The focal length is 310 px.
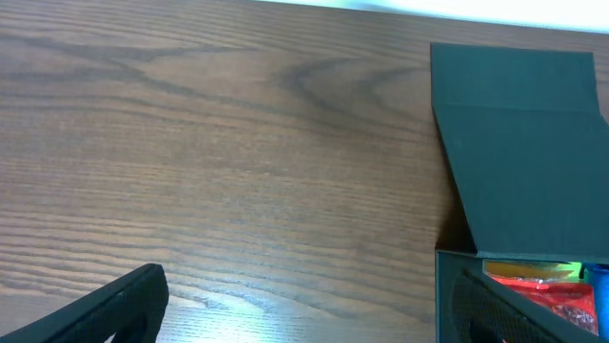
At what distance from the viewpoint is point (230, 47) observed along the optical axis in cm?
36.6

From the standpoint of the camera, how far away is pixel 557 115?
357 millimetres

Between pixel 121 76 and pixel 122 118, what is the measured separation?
0.167 ft

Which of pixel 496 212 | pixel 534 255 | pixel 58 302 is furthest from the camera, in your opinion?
pixel 58 302

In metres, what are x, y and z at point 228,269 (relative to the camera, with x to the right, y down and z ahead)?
(-0.079, 0.102, 0.323)

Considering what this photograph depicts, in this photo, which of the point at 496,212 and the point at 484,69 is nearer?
the point at 496,212

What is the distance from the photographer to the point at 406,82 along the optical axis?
0.36m

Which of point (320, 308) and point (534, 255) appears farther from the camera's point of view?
point (320, 308)

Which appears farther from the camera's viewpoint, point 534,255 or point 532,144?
point 532,144

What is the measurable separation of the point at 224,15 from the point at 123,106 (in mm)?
159

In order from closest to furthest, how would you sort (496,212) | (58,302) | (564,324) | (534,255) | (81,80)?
(564,324)
(534,255)
(496,212)
(58,302)
(81,80)

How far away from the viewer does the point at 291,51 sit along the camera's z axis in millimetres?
367

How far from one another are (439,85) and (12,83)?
19.24 inches

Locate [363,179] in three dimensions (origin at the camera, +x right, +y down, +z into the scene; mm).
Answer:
(65, 9, 343)

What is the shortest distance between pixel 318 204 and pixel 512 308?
27.1 centimetres

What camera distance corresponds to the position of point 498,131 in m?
0.34

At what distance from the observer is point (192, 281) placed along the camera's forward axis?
32.1 centimetres

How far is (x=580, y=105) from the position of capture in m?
0.36

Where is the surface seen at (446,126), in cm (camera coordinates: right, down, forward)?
(15.6, -4.9, 33.9)

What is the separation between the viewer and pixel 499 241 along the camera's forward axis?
10.01 inches

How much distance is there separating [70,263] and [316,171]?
27.3 cm

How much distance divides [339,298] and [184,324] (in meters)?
0.16

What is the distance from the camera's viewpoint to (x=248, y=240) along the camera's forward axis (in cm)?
32.9
